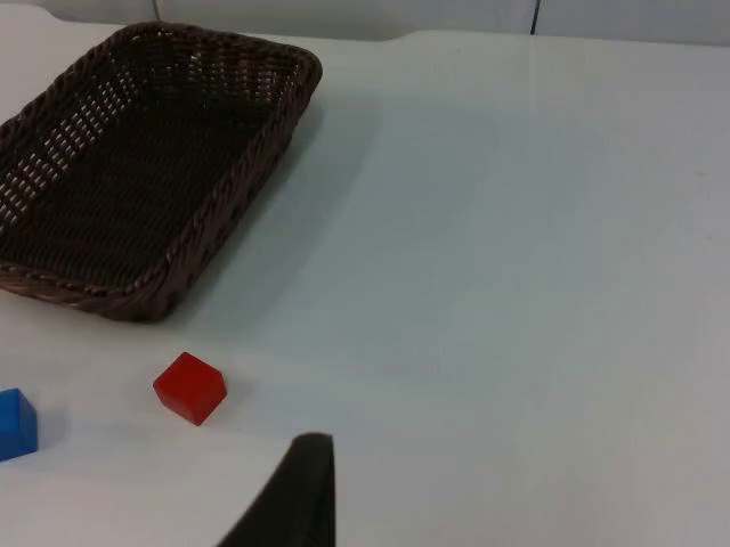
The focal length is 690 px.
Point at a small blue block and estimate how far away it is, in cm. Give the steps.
Location: (18, 422)
Opposite edges: (18, 390), (18, 455)
Apparent span = 455 - 390 = 65 px
Physical span ≈ 3.8 cm
Distance from the camera = focal length * physical span / apparent span = 690 * 3.8 / 65 = 40.3 cm
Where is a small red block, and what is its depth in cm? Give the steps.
Location: (191, 388)
Opposite edges: (169, 368), (213, 407)
Apparent span = sqrt((213 - 169)^2 + (407 - 368)^2) = 59 px
Physical span ≈ 3.6 cm
Distance from the camera = focal length * physical span / apparent span = 690 * 3.6 / 59 = 42.1 cm
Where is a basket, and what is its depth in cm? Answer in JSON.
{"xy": [135, 164], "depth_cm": 57.9}
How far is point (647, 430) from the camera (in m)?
0.423
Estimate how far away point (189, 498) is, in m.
0.398
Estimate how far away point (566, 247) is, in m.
0.525
